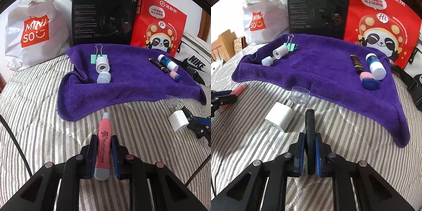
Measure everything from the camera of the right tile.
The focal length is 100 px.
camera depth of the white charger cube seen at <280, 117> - 114 mm.
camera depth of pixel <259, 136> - 120 mm.
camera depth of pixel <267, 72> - 154 mm.
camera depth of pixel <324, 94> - 149 mm.
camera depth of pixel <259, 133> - 123 mm.
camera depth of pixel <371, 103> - 121 mm.
